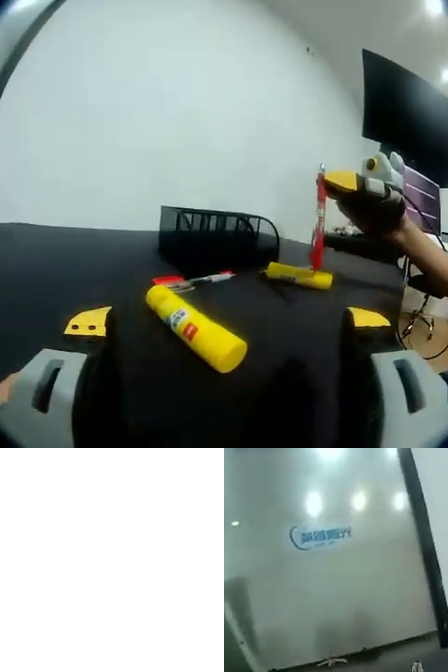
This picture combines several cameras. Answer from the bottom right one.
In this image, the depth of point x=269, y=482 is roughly 38.6 inches.
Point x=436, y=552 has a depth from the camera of 38.0 inches.
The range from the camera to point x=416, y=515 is 40.4 inches.
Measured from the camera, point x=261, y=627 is 33.8 inches away.
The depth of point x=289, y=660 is 33.3 inches.
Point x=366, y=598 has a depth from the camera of 36.6 inches.
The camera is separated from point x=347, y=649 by 34.5 inches.
